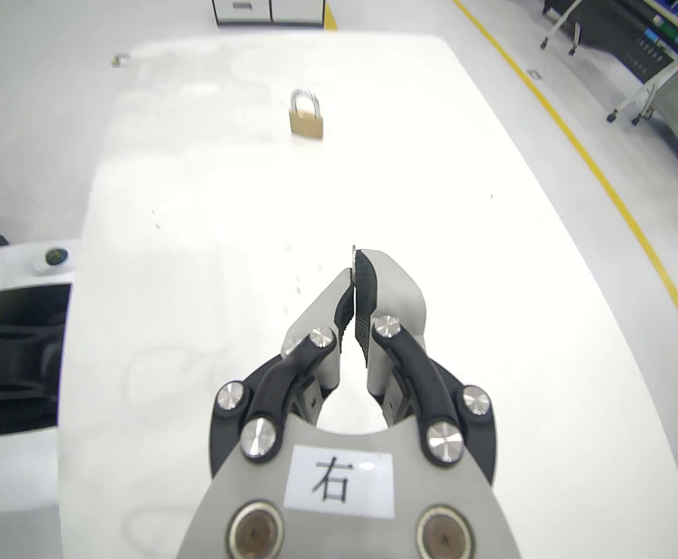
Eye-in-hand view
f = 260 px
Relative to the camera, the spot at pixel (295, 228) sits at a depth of 11.4 in.
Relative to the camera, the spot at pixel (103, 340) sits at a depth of 8.9 in.
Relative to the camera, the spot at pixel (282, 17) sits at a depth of 63.0 in.
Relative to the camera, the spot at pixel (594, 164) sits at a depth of 61.2 in.
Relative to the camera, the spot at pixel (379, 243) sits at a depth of 11.5 in.
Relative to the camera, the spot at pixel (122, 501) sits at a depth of 7.1 in.
